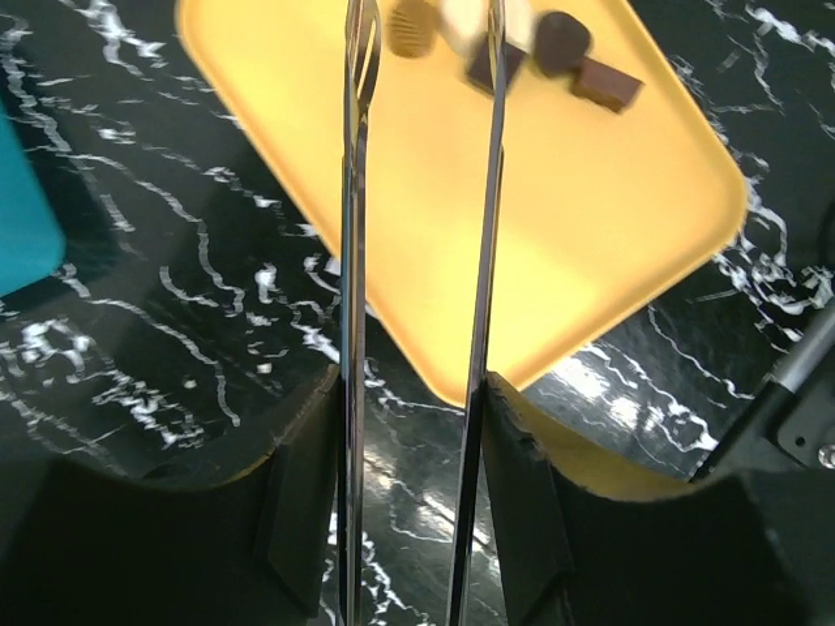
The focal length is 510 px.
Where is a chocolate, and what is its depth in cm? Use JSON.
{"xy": [561, 39], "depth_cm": 28.2}
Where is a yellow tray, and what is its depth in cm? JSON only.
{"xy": [619, 202], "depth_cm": 30.5}
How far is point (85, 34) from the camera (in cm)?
30.7
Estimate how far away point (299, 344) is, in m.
0.32
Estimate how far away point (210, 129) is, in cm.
30.9
